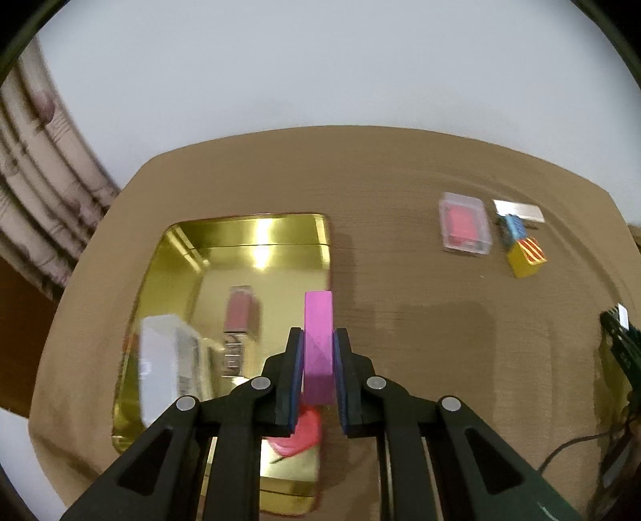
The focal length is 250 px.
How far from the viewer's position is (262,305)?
20.3 centimetres

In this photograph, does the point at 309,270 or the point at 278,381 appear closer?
the point at 278,381

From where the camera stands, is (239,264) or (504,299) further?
(239,264)

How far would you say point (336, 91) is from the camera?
1.127ft

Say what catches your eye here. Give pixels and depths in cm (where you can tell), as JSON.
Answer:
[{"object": "pink block", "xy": [319, 340], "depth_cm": 11.1}, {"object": "gold tin", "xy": [184, 248], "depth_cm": 24.5}, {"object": "curtain", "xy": [35, 167]}, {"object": "clear case", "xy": [168, 360]}]

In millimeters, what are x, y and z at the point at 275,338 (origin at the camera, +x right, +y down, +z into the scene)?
(-35, 52, 188)

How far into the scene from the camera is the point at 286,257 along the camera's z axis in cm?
22.4

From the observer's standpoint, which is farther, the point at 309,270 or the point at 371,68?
the point at 371,68

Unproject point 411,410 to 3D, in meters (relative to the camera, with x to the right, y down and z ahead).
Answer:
(0.028, 0.042, 0.063)

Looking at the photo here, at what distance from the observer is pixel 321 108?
0.37m

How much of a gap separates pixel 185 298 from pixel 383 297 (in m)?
0.18

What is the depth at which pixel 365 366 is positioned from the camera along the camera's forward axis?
0.09 meters

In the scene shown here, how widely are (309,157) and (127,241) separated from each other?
29.2 centimetres

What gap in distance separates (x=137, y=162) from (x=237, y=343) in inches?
25.71

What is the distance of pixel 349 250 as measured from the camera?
0.22 m

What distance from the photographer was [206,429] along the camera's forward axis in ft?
0.20

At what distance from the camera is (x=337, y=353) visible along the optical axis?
10.0 cm

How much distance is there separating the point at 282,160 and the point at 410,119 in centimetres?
26.1
